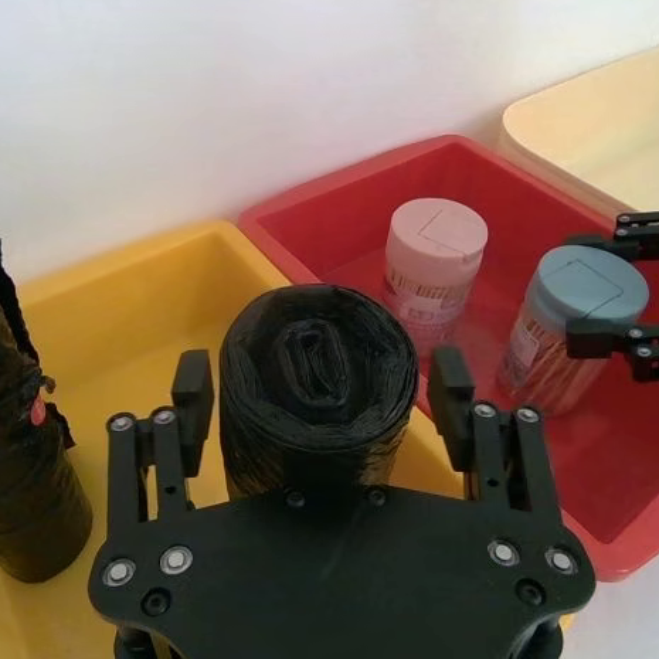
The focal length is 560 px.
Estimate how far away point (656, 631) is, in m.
0.244
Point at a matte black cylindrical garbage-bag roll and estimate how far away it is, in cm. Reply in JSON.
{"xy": [316, 357], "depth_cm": 14.0}
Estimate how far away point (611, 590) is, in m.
0.254
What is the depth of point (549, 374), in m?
0.277
